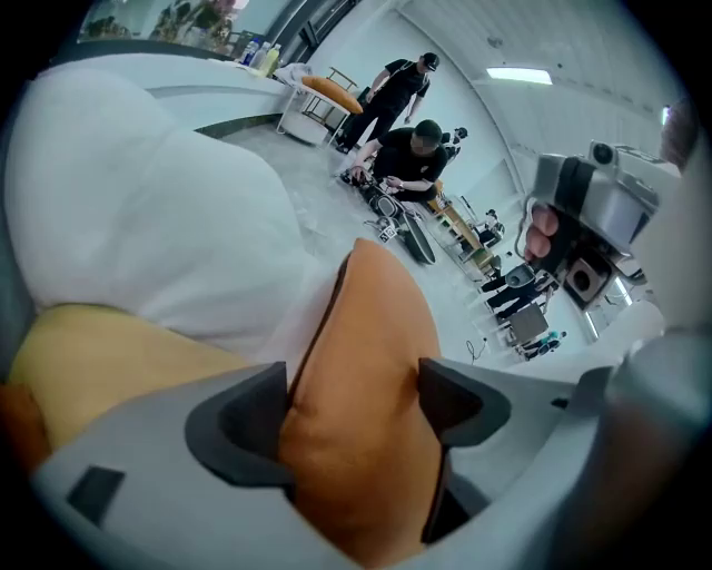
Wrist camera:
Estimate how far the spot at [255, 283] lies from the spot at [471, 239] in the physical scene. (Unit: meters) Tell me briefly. The real-world distance between the spot at [471, 239] and the spot at [255, 283] is approximately 2.953 meters.
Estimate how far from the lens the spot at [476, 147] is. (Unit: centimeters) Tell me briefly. Measured from the camera, the spot at [476, 147] is 261.7 centimeters away.
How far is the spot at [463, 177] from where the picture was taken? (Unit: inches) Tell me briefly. The distance between the lens and the spot at [463, 177] is 124.3 inches.
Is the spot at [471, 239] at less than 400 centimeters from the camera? Yep.
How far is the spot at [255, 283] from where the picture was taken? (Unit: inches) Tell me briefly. Looking through the camera, the spot at [255, 283] is about 5.4 inches away.
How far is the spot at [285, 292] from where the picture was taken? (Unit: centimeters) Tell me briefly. In camera coordinates, the spot at [285, 292] has a depth of 16.1 centimeters.
